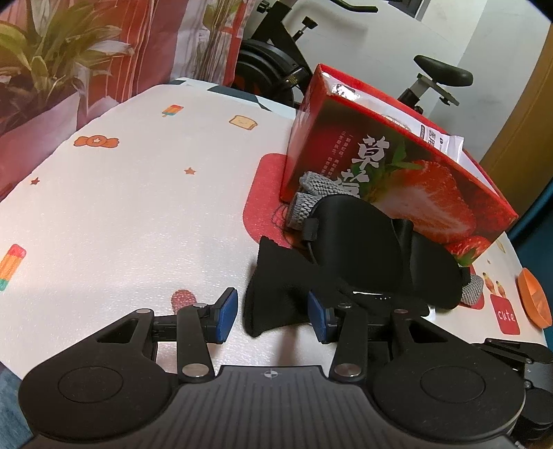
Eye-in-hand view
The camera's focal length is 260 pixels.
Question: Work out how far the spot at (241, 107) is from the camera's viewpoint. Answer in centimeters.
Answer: 43.2

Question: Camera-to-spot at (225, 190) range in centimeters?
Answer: 26.4

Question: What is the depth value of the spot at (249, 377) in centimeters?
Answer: 5.8

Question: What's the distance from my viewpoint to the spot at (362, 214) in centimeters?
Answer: 22.8

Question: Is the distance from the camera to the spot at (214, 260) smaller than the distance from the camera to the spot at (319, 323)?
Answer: no

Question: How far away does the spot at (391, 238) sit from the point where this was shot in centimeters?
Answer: 23.5

